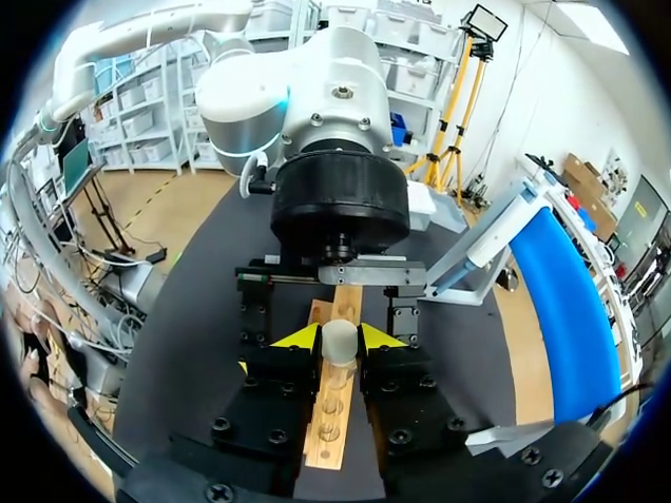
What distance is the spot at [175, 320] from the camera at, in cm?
About 30.3 cm.
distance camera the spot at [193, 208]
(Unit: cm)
Roughly 163.8 cm.
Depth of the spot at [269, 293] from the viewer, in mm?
150 mm, roughly.
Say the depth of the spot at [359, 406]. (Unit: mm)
Maybe 258 mm.
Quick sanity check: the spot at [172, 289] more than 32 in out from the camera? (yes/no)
no
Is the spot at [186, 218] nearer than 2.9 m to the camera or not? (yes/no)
yes
